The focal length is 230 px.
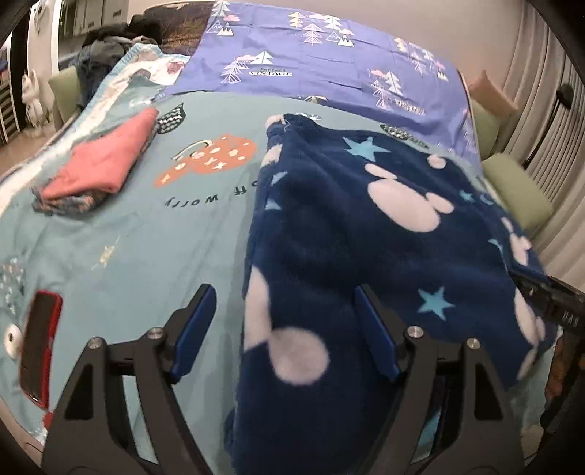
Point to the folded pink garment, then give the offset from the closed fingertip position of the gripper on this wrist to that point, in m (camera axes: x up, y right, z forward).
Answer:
[106,160], offset (0.160, -0.312, 0.161)

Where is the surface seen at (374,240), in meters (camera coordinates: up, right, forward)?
(-0.006, 0.054, 0.126)

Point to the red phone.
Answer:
[38,346]

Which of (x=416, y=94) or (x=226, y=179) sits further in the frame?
(x=416, y=94)

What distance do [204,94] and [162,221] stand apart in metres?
0.492

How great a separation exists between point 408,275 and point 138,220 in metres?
0.265

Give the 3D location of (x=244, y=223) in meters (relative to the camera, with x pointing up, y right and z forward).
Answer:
(0.007, -0.032, 0.185)

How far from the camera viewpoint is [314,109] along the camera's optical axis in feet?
1.457

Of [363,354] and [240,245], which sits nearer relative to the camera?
[363,354]

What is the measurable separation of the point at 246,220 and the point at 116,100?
843mm

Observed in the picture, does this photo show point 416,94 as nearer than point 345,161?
No

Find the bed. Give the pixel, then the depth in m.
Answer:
(128, 234), 0.209 m

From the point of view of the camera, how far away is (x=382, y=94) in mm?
730

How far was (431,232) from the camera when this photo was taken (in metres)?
0.138

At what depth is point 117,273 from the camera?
171 mm

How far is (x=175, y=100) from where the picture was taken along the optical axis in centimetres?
51.7

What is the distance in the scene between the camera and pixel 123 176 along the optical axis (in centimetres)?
29.4

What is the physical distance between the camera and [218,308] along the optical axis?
0.136m

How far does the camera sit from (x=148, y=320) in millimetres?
134

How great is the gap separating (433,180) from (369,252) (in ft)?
0.492
